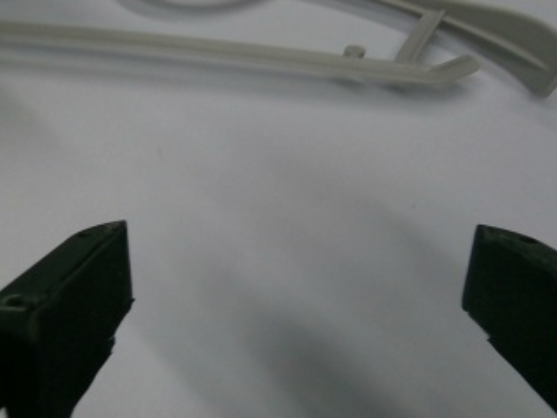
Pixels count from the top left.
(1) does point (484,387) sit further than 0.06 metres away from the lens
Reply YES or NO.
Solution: YES
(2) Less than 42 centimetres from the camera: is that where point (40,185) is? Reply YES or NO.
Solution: YES
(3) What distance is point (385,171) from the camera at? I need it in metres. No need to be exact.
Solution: The camera is 0.18 metres from point (385,171).
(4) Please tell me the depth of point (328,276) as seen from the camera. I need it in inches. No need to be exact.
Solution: Approximately 6 inches.
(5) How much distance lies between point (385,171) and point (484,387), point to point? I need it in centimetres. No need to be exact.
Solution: They're about 9 centimetres apart.
